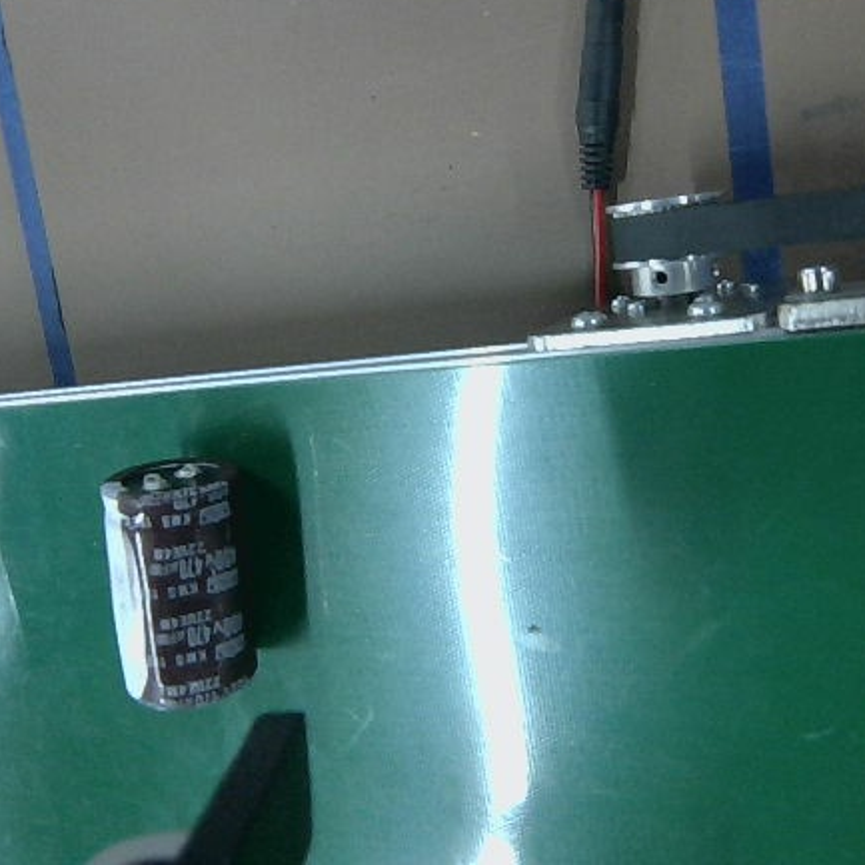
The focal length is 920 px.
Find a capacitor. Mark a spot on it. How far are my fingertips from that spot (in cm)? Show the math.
Where the fingertips would meet: at (583, 726), depth ≈ 16.0 cm
Capacitor: at (186, 654), depth ≈ 21.5 cm
Forward = object depth − fingertip depth = 21.5 − 16.0 = 5.5 cm
Right of the fingertips ≈ -8.9 cm
Down from the fingertips ≈ 0.4 cm
Straight-line distance = √(forward² + right² + down²) = √(5.5² + (-8.9)² + 0.4²) = 10.5 cm
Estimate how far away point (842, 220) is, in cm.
17.6
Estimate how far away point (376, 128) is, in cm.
26.7
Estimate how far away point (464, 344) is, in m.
0.269
